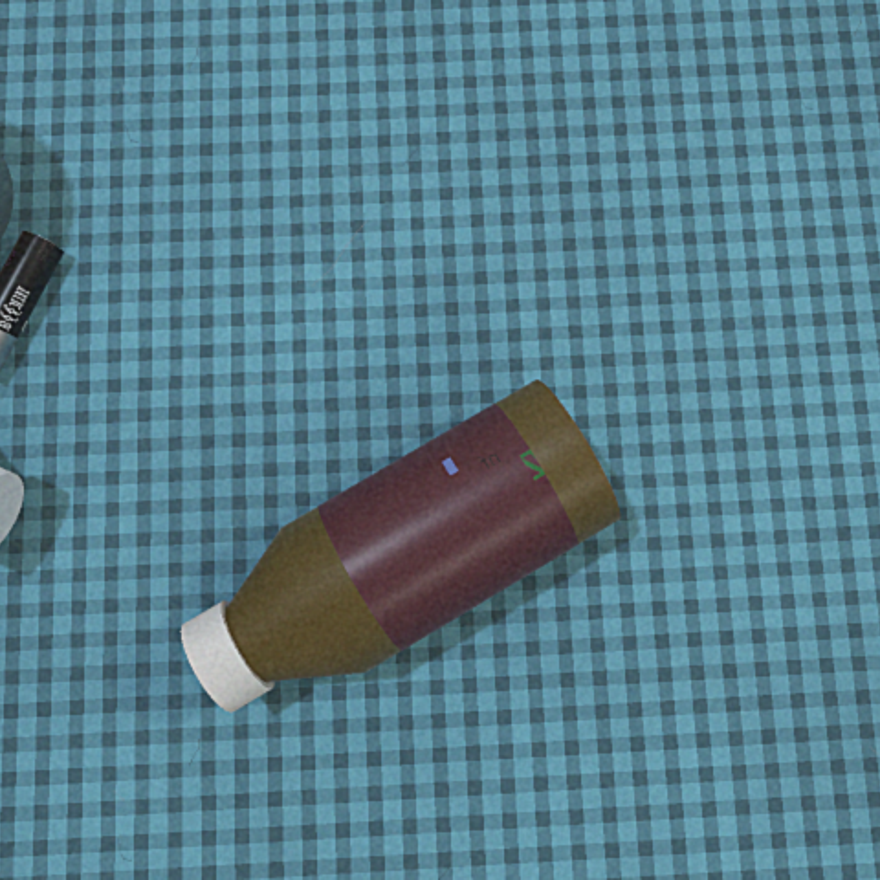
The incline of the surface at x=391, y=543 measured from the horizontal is 4 degrees.
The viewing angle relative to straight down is 10 degrees.
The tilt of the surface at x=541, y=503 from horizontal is 24 degrees.
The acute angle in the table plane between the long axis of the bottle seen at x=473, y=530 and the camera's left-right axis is 30 degrees.
